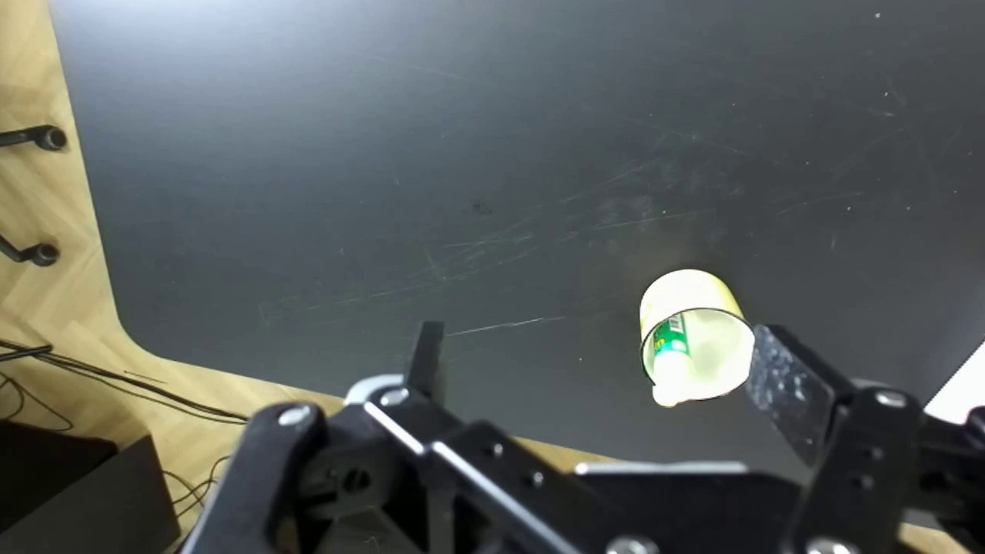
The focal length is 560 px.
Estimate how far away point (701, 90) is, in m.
0.463
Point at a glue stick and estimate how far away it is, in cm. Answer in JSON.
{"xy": [671, 345], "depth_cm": 47.6}
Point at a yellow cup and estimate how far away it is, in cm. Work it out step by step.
Location: (684, 290)
Opposite edges: (681, 269), (708, 399)
Apparent span = √((708 - 681)² + (399 - 269)²) = 133 px
Actual span ≈ 11.8 cm
Depth = focal length · actual span / apparent span = 560 · 11.8 / 133 = 49.7 cm
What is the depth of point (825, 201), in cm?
48.5
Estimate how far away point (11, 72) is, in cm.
132.6
